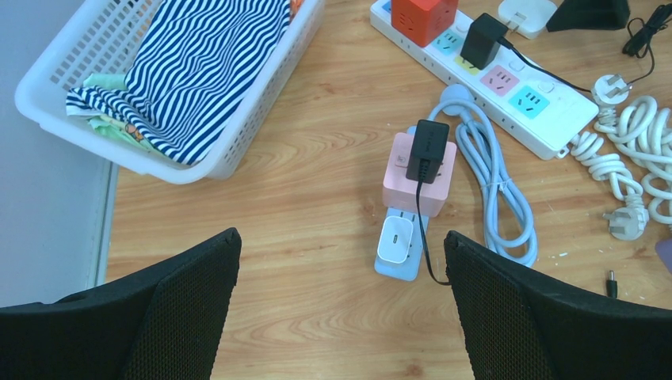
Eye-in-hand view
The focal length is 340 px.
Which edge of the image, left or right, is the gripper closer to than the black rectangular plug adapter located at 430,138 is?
Left

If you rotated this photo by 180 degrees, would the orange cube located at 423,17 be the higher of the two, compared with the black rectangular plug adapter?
No

